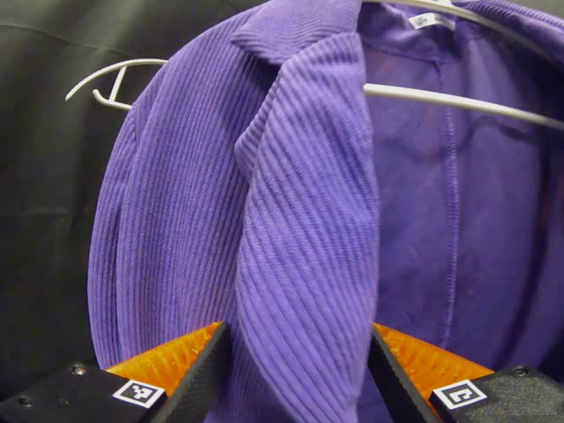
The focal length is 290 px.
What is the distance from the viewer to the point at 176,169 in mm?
136

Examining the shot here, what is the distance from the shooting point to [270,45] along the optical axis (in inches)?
4.44

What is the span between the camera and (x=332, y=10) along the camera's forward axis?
4.14 inches

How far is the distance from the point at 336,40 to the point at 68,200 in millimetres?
546

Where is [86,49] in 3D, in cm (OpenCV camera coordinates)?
(-41.3, -36.2, 37.9)

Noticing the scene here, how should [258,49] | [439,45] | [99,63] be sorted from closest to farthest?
1. [258,49]
2. [439,45]
3. [99,63]

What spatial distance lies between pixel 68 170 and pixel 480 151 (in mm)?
607

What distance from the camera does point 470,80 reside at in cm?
14.4

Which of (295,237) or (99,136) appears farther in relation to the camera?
(99,136)

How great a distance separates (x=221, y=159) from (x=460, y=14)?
0.209 m

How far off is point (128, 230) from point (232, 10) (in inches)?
39.74

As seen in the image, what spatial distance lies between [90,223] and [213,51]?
50.6 cm

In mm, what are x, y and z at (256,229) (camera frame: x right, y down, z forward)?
(-9, 7, 97)

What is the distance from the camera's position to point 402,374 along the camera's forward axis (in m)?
0.078

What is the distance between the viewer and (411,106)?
0.531 feet

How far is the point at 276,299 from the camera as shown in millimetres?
88

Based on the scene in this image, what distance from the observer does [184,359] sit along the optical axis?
95 millimetres

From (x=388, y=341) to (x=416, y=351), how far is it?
0.052 feet

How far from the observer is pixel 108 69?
251mm

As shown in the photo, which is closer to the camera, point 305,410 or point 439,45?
point 305,410

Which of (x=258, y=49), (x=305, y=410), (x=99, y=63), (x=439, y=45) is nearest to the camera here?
(x=305, y=410)

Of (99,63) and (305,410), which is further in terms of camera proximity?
(99,63)

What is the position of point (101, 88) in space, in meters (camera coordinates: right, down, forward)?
(-0.382, -0.277, 0.443)
